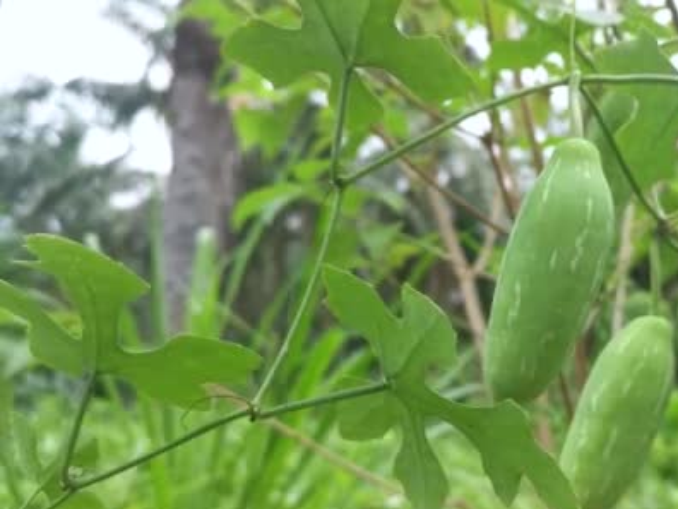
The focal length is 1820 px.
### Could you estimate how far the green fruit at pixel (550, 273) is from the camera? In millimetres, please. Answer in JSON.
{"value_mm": 360}

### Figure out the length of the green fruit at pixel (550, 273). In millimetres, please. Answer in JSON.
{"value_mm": 53}

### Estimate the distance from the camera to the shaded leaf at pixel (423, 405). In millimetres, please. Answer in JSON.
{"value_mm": 394}

